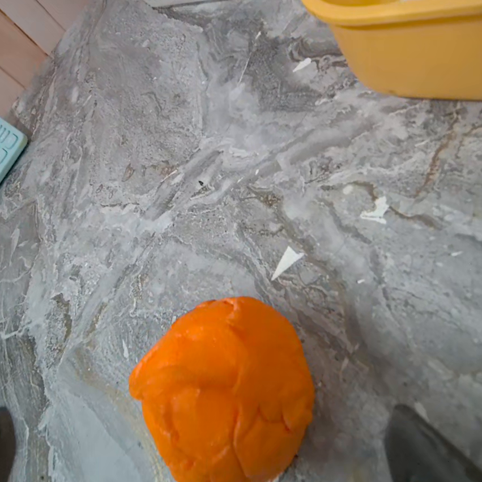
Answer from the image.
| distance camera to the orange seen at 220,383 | 12.1 centimetres. |
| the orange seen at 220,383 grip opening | 5.9 centimetres. |
